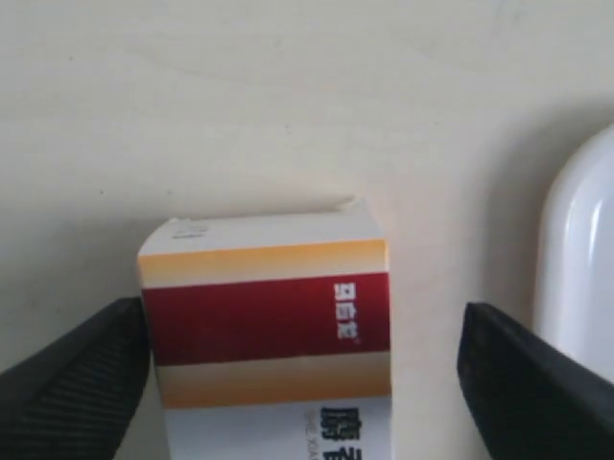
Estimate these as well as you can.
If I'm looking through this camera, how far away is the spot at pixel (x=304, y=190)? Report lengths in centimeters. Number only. 13.7
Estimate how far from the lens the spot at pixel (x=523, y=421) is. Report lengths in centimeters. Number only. 9.0
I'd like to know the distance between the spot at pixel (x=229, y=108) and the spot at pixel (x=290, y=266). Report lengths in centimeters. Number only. 5.1
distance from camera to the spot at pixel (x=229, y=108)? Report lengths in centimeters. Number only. 13.2
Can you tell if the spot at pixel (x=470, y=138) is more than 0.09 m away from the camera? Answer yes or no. Yes
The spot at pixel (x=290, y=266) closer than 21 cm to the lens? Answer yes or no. Yes
